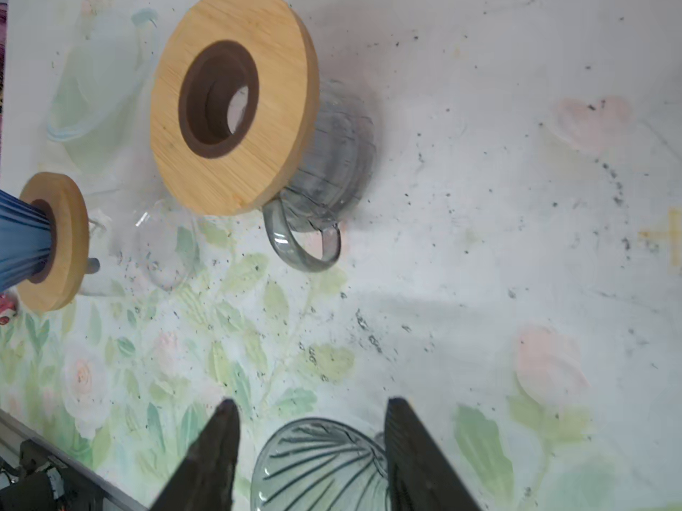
Input: If the gripper sweeps from the far left of the camera view to the far right, does it pass the round wooden collar before or after passing its current position?
Output: before
Input: Would the round wooden collar survive a crop that discards everything to the right of the gripper?
Output: yes
